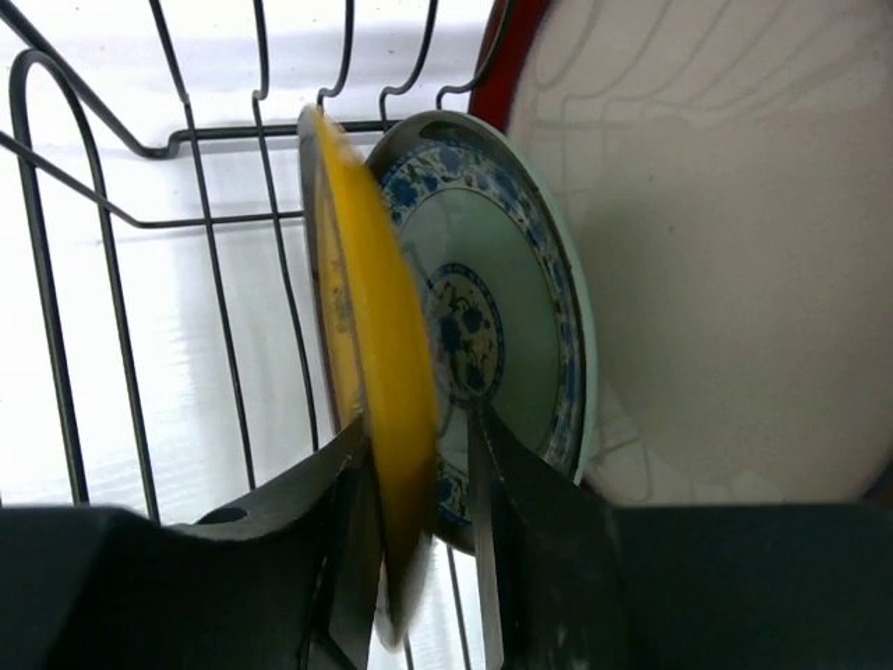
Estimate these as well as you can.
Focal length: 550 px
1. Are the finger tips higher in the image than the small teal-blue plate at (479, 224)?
no
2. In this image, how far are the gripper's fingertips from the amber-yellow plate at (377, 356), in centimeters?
approx. 3.6 centimeters
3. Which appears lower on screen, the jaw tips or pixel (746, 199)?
the jaw tips
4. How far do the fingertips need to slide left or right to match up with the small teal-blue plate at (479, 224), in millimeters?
15 millimeters to the right
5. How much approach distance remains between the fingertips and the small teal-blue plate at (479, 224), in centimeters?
approx. 6.4 centimeters
